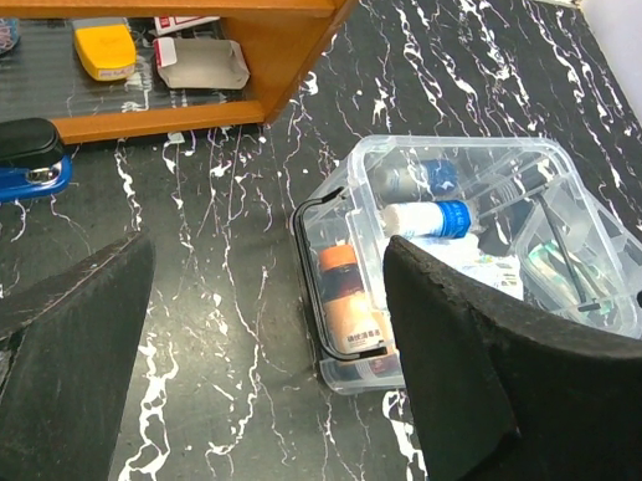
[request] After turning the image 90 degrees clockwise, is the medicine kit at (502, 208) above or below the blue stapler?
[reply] below
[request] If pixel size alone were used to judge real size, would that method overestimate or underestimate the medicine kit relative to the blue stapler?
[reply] underestimate
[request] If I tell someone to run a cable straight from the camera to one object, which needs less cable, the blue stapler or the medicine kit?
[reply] the blue stapler
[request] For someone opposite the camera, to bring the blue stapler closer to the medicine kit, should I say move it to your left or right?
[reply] left
